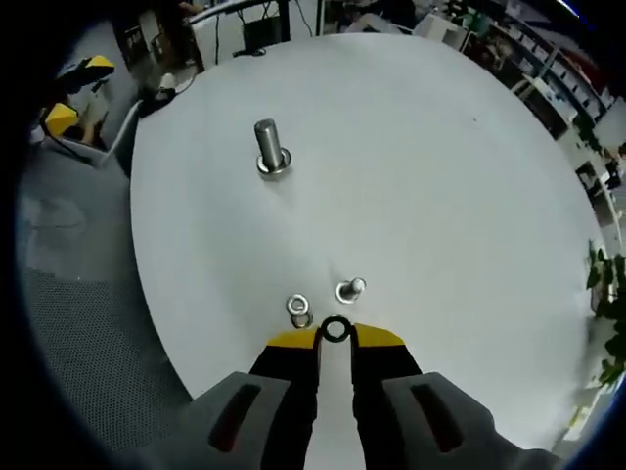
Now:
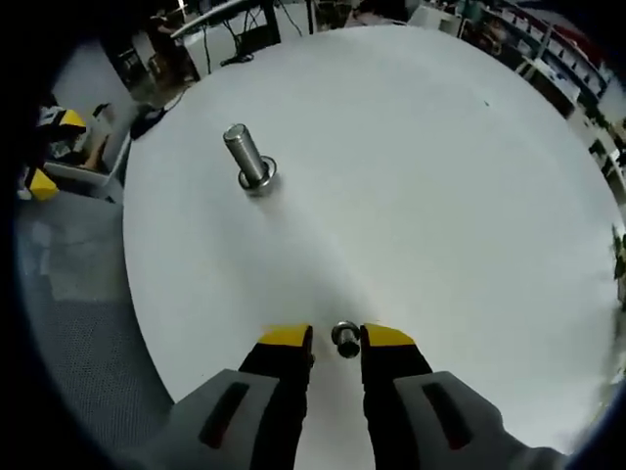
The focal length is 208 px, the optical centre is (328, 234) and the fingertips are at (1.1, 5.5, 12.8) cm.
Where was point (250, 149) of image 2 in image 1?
[274, 140]
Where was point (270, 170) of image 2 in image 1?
[285, 160]
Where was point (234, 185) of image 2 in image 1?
[249, 170]
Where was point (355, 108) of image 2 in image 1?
[358, 113]
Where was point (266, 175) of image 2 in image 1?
[282, 164]
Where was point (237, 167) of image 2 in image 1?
[258, 154]
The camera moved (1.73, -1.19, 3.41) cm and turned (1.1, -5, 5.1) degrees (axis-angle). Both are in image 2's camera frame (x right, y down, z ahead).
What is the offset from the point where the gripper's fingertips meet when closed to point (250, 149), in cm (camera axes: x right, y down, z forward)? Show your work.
Same point in image 1: (274, 140)
Lens distortion: significant, but it mostly cancels in the depth
Without the rotation = (274, 140) rotated by (-1.1, 5, -5.1) degrees = (286, 151)
Shift in x = 286 - 250 = 36 px
Pixels from centre = 286 - 328 = -42 px
Depth = (focal length * move right - pixels from centre * move ahead) / shift = (208 * 1.73 - (-42) * 3.41) / 36 = (359.84 - (-143.22)) / 36 = 503.06 / 36 = 14.0 cm
Right of the camera ≈ -5.9 cm
Down from the camera ≈ -6.5 cm
From the fingertips = (right, down, depth) - fingertips = (-5.9, -6.5, 14.0) - (1.1, 5.5, 12.8) = (-7.0, -12.0, 1.2) cm
Between the fingers? no
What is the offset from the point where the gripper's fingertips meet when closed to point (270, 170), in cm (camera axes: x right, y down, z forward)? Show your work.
Same point in image 1: (285, 160)
Lens distortion: small
Without the rotation = (285, 160) rotated by (-1.1, 5, -5.1) degrees = (298, 169)
Shift in x = 298 - 270 = 28 px
Pixels from centre = 298 - 328 = -30 px
Depth = (focal length * move right - pixels from centre * move ahead) / shift = (208 * 1.73 - (-30) * 3.41) / 28 = (359.84 - (-102.3)) / 28 = 462.14 / 28 = 16.5 cm
Right of the camera ≈ -4.9 cm
Down from the camera ≈ -5.4 cm
From the fingertips = (right, down, depth) - fingertips = (-4.9, -5.4, 16.5) - (1.1, 5.5, 12.8) = (-6.0, -10.9, 3.7) cm
Between the fingers? no
